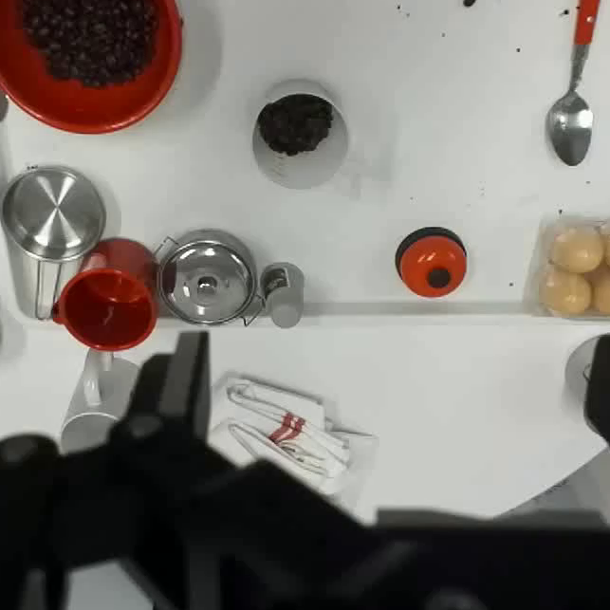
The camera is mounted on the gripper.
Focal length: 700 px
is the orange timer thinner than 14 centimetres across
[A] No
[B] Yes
[B] Yes
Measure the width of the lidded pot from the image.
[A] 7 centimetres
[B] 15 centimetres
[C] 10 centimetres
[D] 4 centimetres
[C] 10 centimetres
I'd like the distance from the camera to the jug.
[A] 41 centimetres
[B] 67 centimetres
[B] 67 centimetres
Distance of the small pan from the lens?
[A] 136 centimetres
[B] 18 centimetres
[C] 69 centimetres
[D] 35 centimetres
[C] 69 centimetres
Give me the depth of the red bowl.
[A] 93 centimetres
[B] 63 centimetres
[B] 63 centimetres
